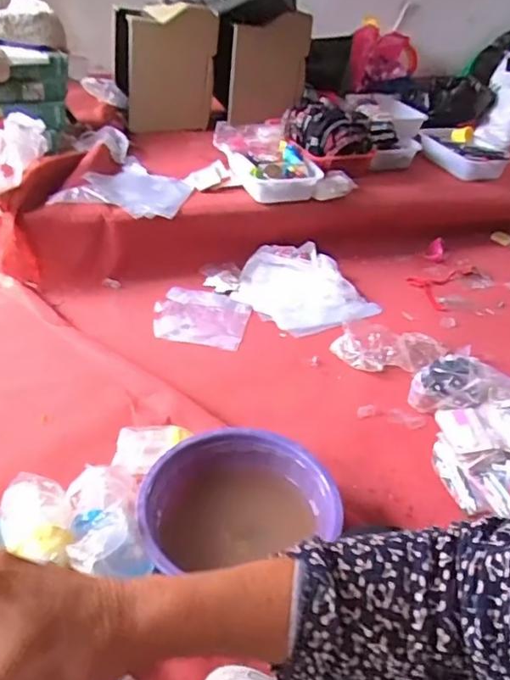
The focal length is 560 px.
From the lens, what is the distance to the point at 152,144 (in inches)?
64.63

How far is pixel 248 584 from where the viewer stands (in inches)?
11.58

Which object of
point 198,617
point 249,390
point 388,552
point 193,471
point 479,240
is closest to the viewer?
point 198,617

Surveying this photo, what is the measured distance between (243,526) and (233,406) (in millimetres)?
272

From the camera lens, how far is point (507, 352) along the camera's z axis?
4.551 ft

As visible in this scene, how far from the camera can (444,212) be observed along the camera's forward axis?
1.723 meters

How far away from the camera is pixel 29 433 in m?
1.019

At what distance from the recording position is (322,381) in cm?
121.2

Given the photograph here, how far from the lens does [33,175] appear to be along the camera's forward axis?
4.768ft

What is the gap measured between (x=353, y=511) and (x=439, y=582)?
66.8cm

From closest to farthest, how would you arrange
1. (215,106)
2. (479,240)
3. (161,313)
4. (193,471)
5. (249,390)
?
1. (193,471)
2. (249,390)
3. (161,313)
4. (479,240)
5. (215,106)

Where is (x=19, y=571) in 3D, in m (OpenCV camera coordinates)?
(-0.107, 0.106, 0.261)

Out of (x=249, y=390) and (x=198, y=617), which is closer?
(x=198, y=617)

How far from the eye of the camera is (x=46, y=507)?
0.794 metres

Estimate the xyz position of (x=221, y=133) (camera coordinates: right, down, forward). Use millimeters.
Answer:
(-91, -570, 1574)

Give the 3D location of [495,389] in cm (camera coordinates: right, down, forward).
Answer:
(46.6, 9.6, 105.2)

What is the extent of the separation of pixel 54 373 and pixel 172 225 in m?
0.493

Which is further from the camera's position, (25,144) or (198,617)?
(25,144)

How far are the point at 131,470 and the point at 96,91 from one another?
1.449 meters

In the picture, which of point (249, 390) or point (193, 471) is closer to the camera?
point (193, 471)

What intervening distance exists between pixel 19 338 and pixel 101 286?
0.887 ft

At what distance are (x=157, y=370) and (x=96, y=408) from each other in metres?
0.141

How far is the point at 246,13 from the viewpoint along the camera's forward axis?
163.6cm
